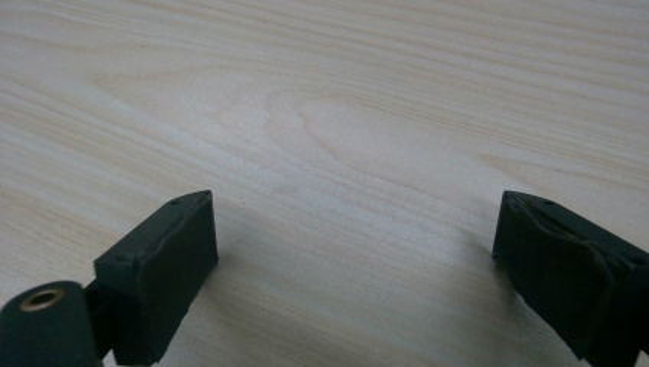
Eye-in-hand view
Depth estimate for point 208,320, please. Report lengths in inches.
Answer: 4.2 in, roughly.
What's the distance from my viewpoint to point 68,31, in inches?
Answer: Somewhere near 6.8 in.
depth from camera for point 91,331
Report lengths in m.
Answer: About 0.050 m from the camera.
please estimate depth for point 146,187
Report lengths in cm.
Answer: Roughly 12.9 cm from the viewpoint.
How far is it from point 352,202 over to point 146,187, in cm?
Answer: Straight line: 8.0 cm.
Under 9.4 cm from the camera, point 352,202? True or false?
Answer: False.
